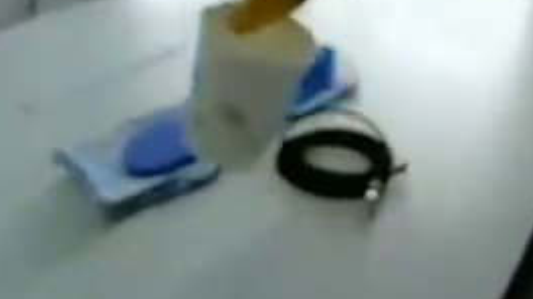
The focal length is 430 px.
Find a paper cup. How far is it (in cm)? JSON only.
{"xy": [247, 73], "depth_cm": 21.3}
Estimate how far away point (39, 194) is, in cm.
37.3
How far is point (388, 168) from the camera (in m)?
0.364
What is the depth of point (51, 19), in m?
0.953
